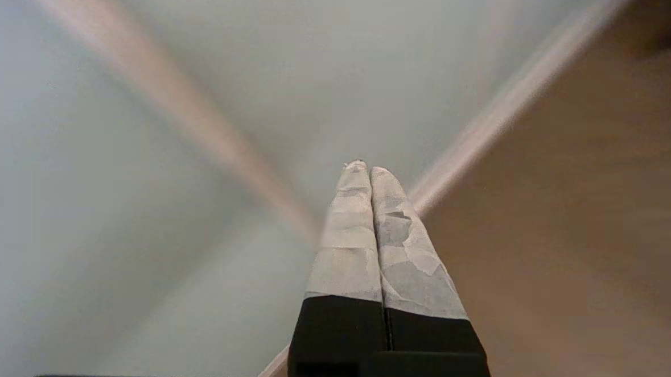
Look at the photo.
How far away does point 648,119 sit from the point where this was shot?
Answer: 0.903 m
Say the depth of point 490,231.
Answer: 0.973 m
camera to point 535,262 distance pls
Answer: 0.919 m
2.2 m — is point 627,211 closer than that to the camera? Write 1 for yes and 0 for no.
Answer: 1
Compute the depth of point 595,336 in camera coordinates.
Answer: 0.832 m
